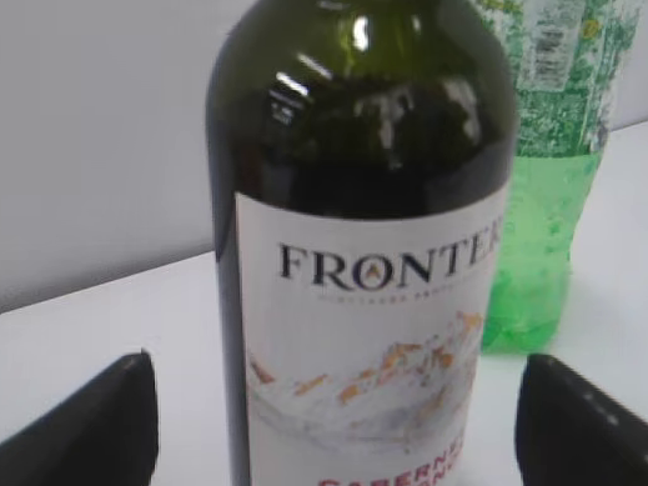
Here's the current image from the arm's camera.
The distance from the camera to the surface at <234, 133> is 4in.
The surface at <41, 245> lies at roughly 12in from the camera.
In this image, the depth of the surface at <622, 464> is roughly 3in.
